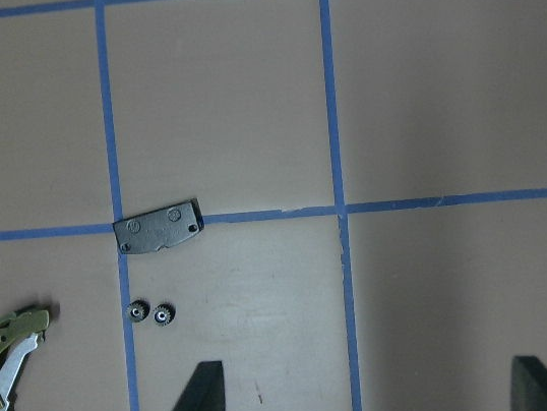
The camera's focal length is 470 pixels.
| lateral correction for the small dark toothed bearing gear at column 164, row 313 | left |
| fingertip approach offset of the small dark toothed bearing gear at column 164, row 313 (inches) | 13.0 |
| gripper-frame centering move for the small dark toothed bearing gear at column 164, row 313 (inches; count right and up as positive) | [-7.4, -4.0] |
